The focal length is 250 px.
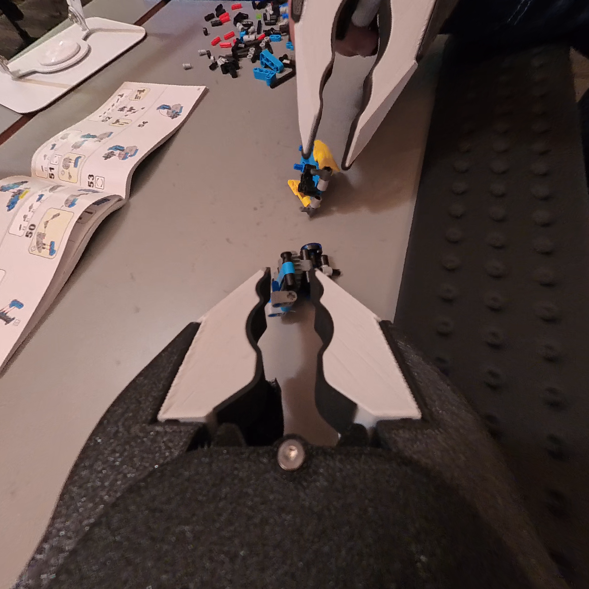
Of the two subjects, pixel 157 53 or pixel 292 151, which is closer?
pixel 292 151

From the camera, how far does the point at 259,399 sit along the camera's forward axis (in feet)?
0.239

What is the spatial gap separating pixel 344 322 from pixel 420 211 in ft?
0.457

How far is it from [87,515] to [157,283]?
17.7 centimetres

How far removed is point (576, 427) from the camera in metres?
0.111

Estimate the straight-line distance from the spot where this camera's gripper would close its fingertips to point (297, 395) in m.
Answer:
0.078

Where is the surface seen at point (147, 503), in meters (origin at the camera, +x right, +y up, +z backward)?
(-0.026, -0.038, -0.045)

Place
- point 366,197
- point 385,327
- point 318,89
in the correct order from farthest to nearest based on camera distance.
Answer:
1. point 366,197
2. point 318,89
3. point 385,327

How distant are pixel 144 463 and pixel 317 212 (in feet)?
0.644

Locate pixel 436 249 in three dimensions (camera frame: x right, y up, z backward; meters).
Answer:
(0.093, 0.029, -0.162)

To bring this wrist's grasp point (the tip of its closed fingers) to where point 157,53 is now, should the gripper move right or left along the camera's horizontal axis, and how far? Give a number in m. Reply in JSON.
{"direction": "left", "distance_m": 0.197}

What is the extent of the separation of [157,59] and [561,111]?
1.524 ft

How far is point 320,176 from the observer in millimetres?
180

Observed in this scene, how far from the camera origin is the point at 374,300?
0.174 metres

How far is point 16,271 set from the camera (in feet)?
0.669

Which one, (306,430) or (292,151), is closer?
(306,430)

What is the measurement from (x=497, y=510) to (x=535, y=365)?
0.112m

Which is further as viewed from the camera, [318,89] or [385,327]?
[318,89]

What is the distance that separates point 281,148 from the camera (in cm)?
24.7

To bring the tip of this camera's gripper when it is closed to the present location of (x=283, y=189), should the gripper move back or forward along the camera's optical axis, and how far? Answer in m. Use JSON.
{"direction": "forward", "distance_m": 0.073}

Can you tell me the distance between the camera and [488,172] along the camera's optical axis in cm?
17.7

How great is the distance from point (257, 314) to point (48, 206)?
0.245 m

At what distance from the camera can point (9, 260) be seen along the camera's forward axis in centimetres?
20.8

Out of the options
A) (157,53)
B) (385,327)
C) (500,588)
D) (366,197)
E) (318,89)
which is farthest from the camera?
(157,53)

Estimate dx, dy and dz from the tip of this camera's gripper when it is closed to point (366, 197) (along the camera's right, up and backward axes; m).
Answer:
(0.062, 0.069, -0.059)

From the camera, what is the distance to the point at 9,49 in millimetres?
1879

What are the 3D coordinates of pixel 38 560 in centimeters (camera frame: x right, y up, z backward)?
(-4.3, -4.4, -4.1)
